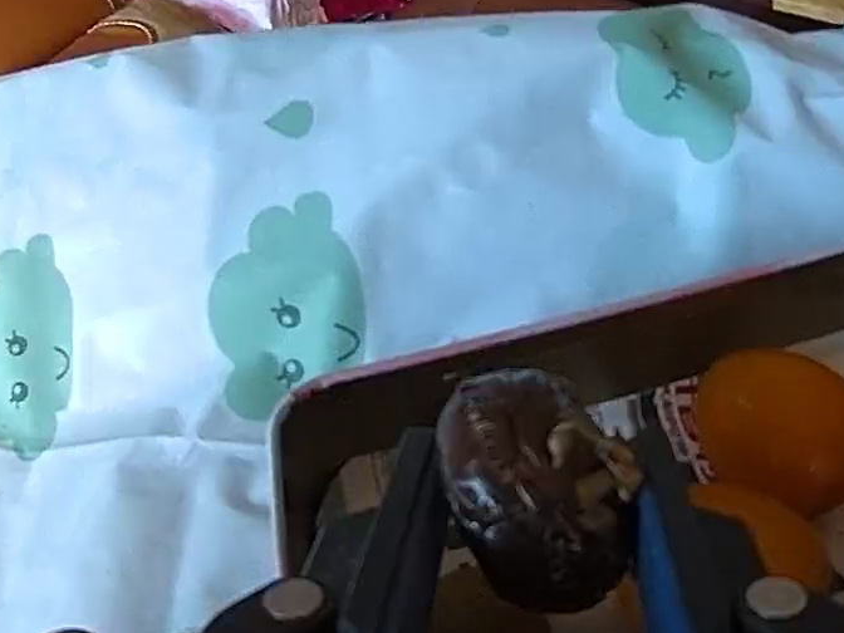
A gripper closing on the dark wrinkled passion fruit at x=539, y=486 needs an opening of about 2.5 centimetres.
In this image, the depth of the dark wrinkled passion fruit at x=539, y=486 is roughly 9.6 centimetres.
